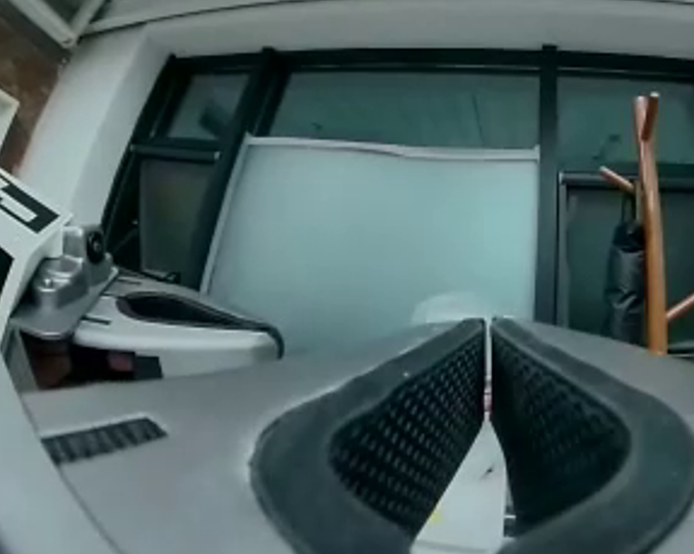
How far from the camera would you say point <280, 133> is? Depth: 214.8 cm.
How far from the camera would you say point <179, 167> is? Depth: 234.8 cm.
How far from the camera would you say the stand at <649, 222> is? Depth: 46.2 cm.
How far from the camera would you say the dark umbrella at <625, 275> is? Depth: 48.5 cm.
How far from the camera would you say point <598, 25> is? Depth: 109.0 cm.
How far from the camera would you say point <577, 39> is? Depth: 123.9 cm.
